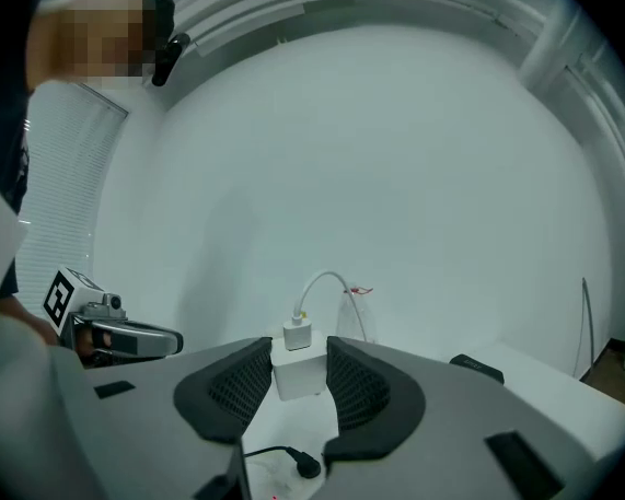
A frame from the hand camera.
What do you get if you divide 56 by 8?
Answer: It's 7.
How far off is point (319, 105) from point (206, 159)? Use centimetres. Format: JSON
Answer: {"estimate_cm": 56.1}
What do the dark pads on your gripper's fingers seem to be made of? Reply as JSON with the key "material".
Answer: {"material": "rubber or flexible plastic"}
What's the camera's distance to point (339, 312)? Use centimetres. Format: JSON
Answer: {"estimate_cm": 45.7}
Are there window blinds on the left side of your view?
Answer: Yes, there are.
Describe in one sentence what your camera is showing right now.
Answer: Two dark, textured gripper fingers are holding a small white block in front of a plain pale wall, while a person with another gripper-like device is partly visible on the left.
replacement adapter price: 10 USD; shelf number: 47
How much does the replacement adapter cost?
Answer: The replacement adapter costs 10 USD.
